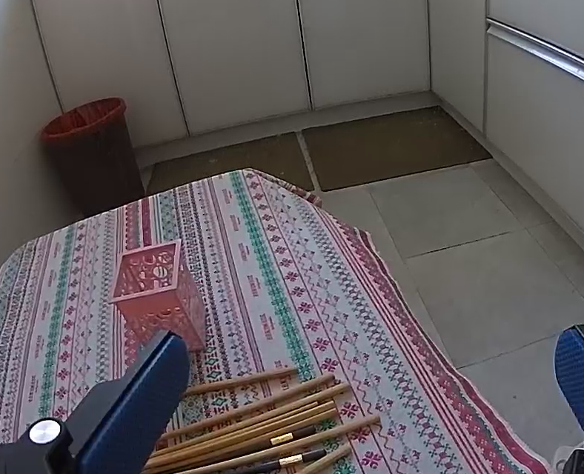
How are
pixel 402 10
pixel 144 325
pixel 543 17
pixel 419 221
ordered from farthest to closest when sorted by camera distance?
1. pixel 402 10
2. pixel 419 221
3. pixel 543 17
4. pixel 144 325

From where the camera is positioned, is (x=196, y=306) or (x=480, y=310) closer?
(x=196, y=306)

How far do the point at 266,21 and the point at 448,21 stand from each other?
1.745 ft

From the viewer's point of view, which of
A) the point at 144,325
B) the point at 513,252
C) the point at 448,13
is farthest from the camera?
the point at 448,13

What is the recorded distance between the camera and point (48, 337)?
55.2 cm

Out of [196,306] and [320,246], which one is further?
[320,246]

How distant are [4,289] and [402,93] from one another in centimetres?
128.1

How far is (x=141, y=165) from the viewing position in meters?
1.489

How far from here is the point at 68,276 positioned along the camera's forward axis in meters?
0.649

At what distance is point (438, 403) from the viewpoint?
385 millimetres

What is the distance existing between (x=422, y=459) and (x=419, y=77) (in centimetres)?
131.1

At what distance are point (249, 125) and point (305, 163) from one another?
0.869ft

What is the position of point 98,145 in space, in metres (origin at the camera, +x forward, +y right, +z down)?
(1.131, -0.524, -0.232)

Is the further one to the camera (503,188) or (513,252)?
(503,188)

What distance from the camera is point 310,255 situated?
591 mm

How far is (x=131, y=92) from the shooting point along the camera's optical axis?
1.322 m

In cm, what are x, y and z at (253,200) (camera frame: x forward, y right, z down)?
(71.9, -6.1, -5.7)

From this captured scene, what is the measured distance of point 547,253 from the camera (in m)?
0.856

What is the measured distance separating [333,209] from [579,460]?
819mm

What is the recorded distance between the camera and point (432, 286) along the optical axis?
0.858 metres

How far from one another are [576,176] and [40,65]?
1.450 meters

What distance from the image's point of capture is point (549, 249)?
863mm

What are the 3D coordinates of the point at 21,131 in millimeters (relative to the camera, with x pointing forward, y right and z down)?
(1050, -741, -262)
